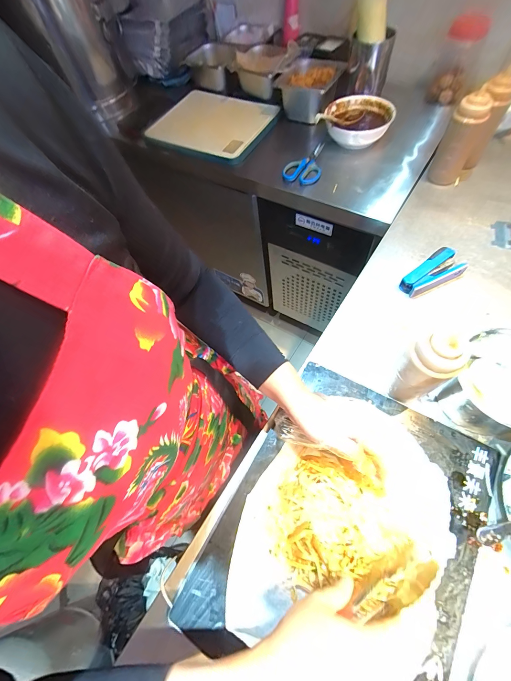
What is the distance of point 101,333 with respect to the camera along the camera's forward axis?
0.600 ft

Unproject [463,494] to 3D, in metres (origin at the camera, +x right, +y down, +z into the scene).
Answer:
(0.280, 0.208, 0.391)

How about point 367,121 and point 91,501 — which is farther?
point 367,121

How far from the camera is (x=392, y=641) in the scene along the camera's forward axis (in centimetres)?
32.5

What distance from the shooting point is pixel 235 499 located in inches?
16.41

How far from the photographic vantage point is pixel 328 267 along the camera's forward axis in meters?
0.90

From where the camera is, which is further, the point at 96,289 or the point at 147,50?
the point at 147,50

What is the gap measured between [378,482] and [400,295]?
1.250 ft

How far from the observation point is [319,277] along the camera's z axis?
964mm

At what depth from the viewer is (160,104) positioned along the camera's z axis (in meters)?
1.06

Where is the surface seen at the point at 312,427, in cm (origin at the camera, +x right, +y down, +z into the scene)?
(7.0, 10.6, 35.4)

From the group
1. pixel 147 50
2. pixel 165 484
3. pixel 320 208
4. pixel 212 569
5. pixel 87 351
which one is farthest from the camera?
pixel 147 50

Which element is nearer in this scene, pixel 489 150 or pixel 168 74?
pixel 489 150

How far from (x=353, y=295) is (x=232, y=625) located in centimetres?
55.9

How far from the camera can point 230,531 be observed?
1.304 ft

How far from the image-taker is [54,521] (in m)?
0.16

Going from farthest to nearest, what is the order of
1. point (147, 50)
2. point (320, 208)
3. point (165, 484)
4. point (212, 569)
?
point (147, 50) → point (320, 208) → point (212, 569) → point (165, 484)

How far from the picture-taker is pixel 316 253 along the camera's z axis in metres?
0.88

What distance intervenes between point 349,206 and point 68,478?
2.428 feet

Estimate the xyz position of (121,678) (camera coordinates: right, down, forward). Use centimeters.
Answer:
(-10.5, 26.6, 22.8)

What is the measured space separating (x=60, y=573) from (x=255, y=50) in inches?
48.41

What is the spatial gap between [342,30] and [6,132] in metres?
1.08

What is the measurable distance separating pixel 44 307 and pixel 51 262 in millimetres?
25
